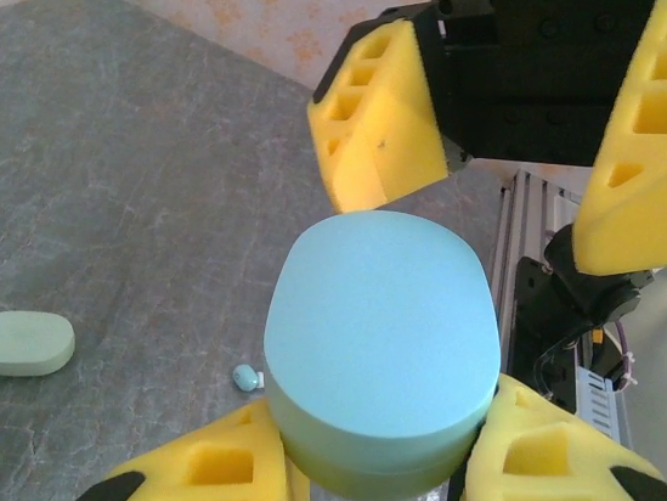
How about the smooth light-blue oval charging case, does it exceed 0.9 inches across? Answer yes or no.
Answer: yes
wondering how long the smooth light-blue oval charging case is
In inches, please. Round it. Reply in plain English.
Answer: It's about 2 inches long.
